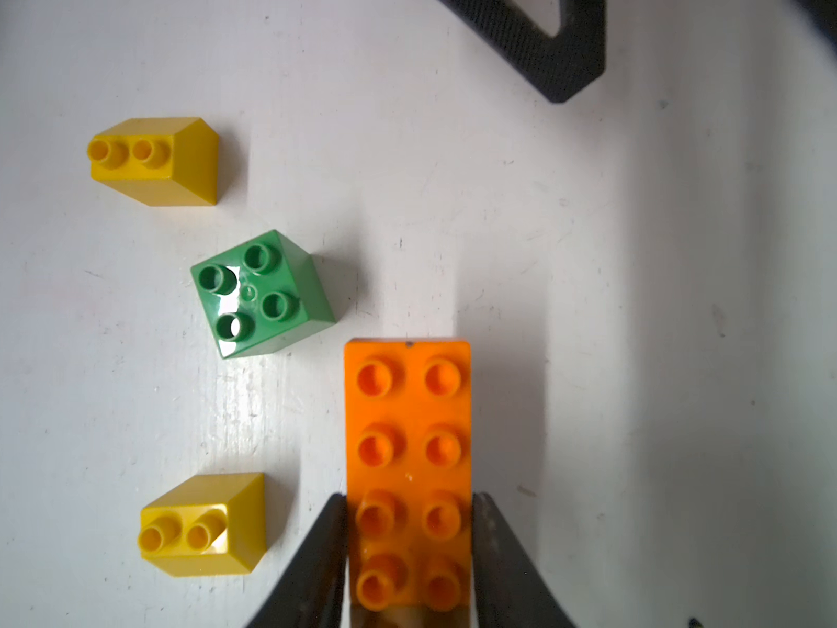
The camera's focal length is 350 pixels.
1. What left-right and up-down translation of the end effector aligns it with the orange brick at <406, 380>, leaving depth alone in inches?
left 0.0 and up 1.4
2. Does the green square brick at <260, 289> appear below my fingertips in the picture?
no
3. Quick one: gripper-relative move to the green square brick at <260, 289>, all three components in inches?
left 2.0, up 1.6 and forward 1.8
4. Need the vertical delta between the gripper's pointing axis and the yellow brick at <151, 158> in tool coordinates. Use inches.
up 3.0
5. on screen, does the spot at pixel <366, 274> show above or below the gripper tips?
above
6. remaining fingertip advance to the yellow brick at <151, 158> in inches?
2.9
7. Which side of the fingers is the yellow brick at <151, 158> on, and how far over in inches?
left 3.7
